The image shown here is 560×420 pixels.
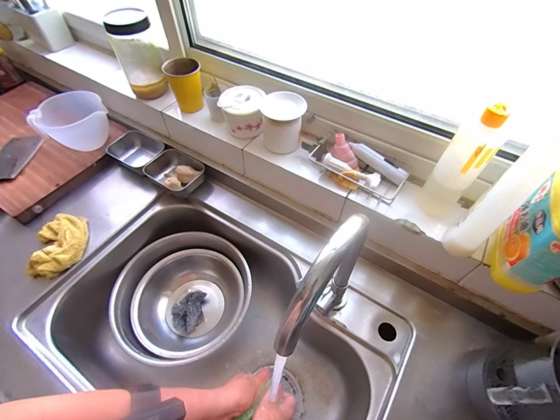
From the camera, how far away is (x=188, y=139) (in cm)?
79.9

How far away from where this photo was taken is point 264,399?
1.578 ft

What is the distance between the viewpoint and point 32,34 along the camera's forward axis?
92.6cm

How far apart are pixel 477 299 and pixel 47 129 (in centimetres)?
97.4

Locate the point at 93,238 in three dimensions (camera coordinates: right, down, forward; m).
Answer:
(-0.417, 0.064, 0.661)

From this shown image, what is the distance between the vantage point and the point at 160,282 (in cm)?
78.0

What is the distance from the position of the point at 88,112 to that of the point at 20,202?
263 millimetres

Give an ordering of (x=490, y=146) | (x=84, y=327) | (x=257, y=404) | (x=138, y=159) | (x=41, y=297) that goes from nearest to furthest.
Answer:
1. (x=490, y=146)
2. (x=257, y=404)
3. (x=41, y=297)
4. (x=84, y=327)
5. (x=138, y=159)

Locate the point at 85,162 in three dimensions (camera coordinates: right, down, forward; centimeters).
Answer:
(-49.8, -12.3, 76.2)

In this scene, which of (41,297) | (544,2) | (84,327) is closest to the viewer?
(41,297)

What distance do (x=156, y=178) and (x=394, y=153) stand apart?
1.840 feet

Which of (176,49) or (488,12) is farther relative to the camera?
(488,12)

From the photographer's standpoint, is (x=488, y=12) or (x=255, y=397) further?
(x=488, y=12)

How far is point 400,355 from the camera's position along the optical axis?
0.52 metres

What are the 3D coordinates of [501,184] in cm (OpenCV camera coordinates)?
(29.7, -3.4, 38.9)

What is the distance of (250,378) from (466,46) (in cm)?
119.7

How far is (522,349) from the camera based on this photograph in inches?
17.88

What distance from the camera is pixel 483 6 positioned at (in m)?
0.97

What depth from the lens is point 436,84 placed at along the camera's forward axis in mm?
1131

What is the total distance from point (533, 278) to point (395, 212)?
241mm

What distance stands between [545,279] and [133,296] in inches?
30.77

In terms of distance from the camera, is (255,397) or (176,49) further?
(176,49)

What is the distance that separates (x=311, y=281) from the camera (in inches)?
10.92
